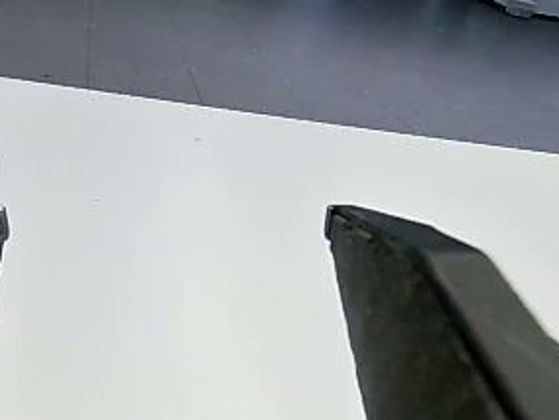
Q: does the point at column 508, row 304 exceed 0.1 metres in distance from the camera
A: no
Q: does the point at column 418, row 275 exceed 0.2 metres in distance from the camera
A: no
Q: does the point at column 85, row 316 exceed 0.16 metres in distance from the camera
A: yes
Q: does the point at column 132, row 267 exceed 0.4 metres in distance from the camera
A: no
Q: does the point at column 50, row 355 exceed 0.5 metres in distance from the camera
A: no
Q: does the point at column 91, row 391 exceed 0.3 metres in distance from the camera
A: no
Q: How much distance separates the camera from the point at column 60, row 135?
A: Around 0.36 metres.
